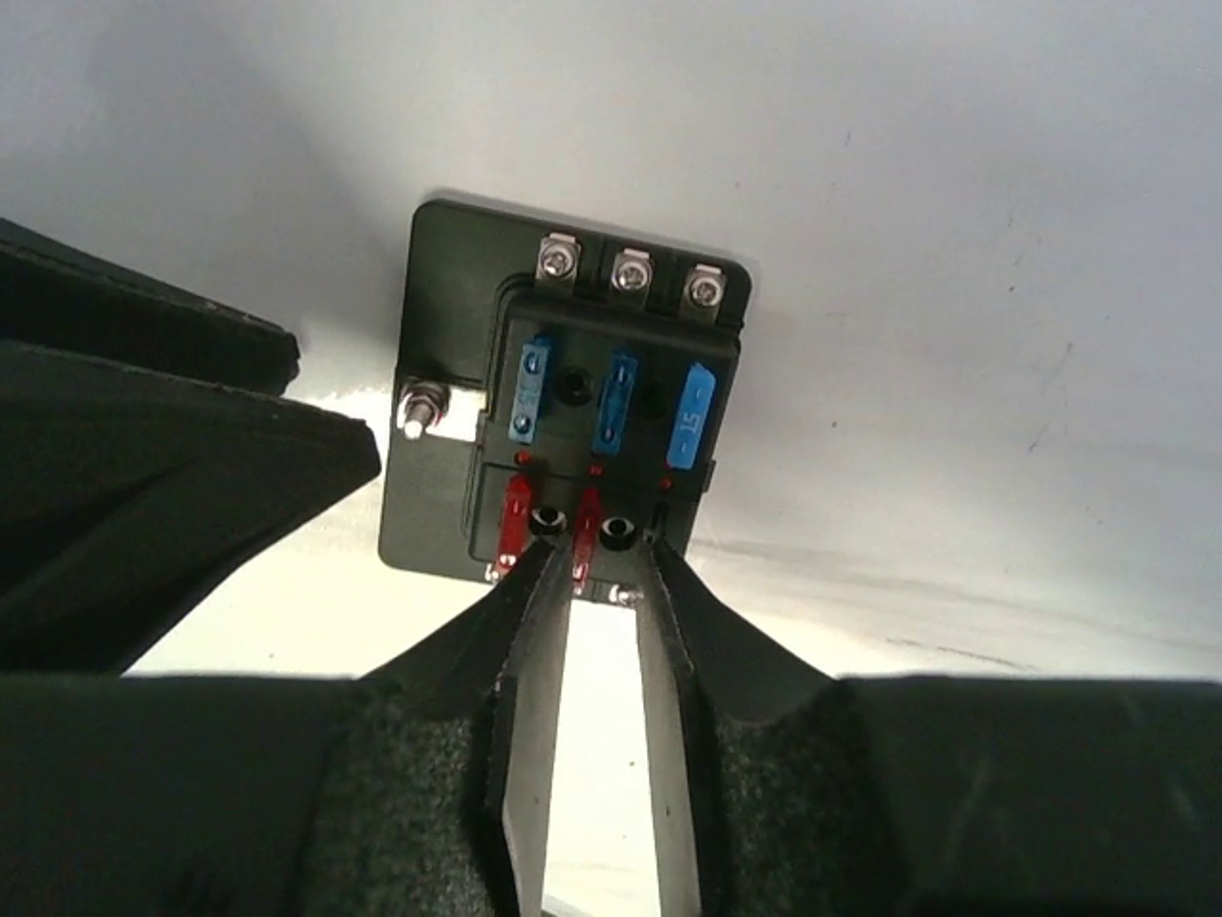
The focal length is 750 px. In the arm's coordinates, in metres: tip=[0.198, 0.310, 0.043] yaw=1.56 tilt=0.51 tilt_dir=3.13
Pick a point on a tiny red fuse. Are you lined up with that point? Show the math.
Tiny red fuse: pixel (516, 514)
Going straight down, the gripper lands at: (589, 534)
Gap right in the image ≈ -0.015 m
Gap up in the image ≈ 0.005 m
Image right, in the arm's axes = (cos(yaw), sin(yaw)) = (cos(1.56), sin(1.56)) = (0.011, 1.000)
Image up, in the arm's axes = (-sin(yaw), cos(yaw)) = (-1.000, 0.011)
Move = gap right × image right + gap up × image up = -0.015 × (0.011, 1.000) + 0.005 × (-1.000, 0.011) = (-0.005, -0.015) m
Target = tip + move = (0.198, 0.310) + (-0.005, -0.015) = (0.193, 0.295) m
Length of the move = √((-0.005)² + (-0.015)²) = 0.016 m
Lined up (within 0.02 m)? 0.016 < 0.02, so yes
